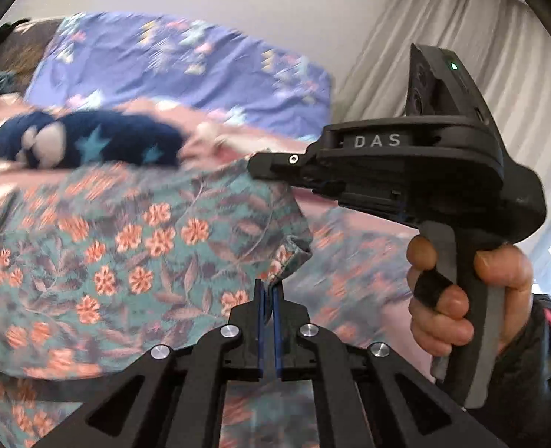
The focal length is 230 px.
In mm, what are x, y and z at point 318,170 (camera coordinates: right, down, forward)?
(23, -28, 119)

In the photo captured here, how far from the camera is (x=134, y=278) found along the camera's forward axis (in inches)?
5.57

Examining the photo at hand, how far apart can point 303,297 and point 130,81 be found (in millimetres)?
923

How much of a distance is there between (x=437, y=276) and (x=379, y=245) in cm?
28.3

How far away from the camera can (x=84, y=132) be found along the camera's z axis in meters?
0.211

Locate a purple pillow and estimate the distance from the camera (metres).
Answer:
(183, 65), 0.701 metres

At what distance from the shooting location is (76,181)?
182mm

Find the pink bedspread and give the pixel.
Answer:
(379, 222)

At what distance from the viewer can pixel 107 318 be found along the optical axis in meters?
0.110

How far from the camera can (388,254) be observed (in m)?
0.344

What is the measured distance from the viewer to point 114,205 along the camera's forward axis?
0.188 m

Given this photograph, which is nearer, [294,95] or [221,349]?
[221,349]

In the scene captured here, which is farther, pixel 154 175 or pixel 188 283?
pixel 154 175

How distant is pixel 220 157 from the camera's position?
519 millimetres

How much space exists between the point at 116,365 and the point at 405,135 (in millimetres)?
183

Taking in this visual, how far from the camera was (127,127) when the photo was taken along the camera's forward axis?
24.5cm

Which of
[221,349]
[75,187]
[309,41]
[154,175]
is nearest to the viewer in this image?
[221,349]

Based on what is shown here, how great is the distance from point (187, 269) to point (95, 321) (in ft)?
0.268

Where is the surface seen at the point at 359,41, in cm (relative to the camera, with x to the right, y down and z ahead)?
(60.5, -129.9, 115.7)
